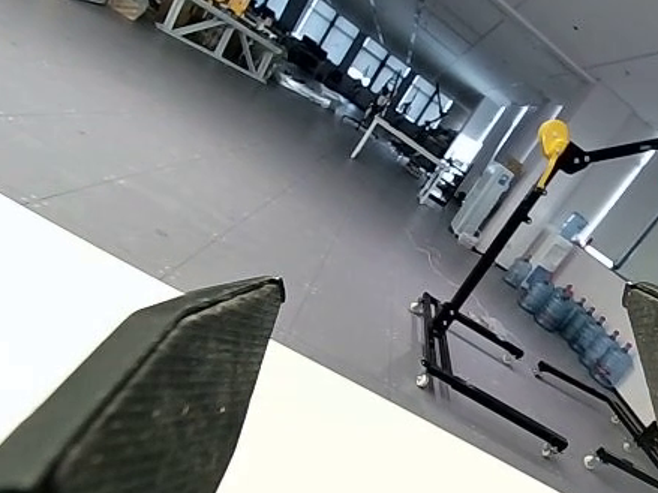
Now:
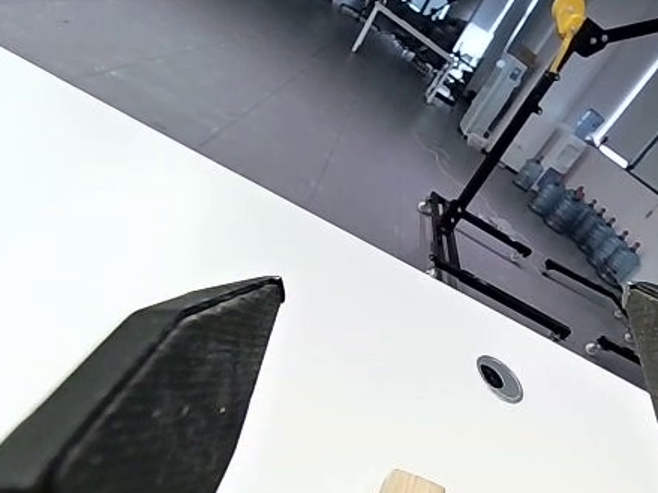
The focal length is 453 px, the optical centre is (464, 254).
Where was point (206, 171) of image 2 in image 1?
hidden
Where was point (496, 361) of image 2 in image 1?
out of view
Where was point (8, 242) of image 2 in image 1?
hidden
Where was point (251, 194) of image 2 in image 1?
hidden
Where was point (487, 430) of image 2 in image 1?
out of view
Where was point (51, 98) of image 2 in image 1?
[80, 267]
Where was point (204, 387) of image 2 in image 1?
on the gripper
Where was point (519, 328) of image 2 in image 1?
[526, 482]
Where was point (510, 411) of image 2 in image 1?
out of view
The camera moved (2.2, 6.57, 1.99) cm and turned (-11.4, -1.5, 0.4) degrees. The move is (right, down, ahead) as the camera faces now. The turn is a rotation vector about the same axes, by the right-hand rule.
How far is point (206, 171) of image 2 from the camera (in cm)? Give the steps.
Same point in image 1: hidden, so can't triangulate
Depth by eye ≈ 43.1 cm
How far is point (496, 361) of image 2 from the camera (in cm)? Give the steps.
Same point in image 1: out of view, so can't triangulate
Depth by eye ≈ 47.4 cm
